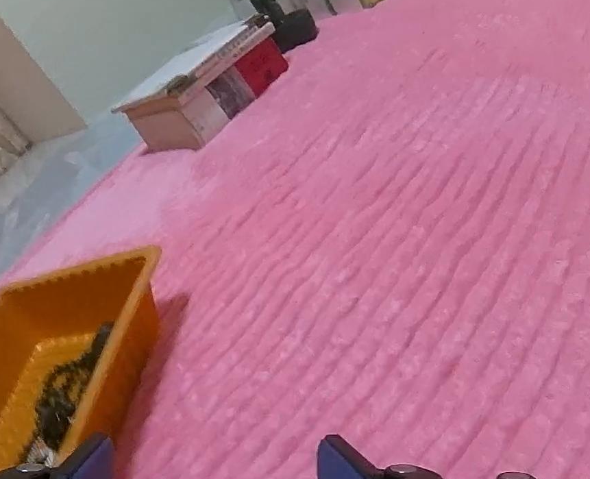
Input: Is the tray near (73, 287) nearer the camera than point (11, 188), or is it the reverse?
Output: The tray near (73, 287).
Input: Which is at less depth: the beads near (66, 390) or point (200, 229)?
Output: The beads near (66, 390).
Input: Is it point (98, 297) or point (173, 462) that's farther from the camera?
Output: Point (98, 297).
Input: How far would I have to move to get from the beads near (66, 390) to the tray near (73, 287) in a straight line? Measure in centimeters.
Output: ~10cm.
Input: Which one's further back, point (50, 307) or point (519, 267)?
Output: Point (50, 307).
Input: Tell me how far into the scene point (457, 1) sits, measured from the camera. Measure in centimeters.
Output: ~71cm.
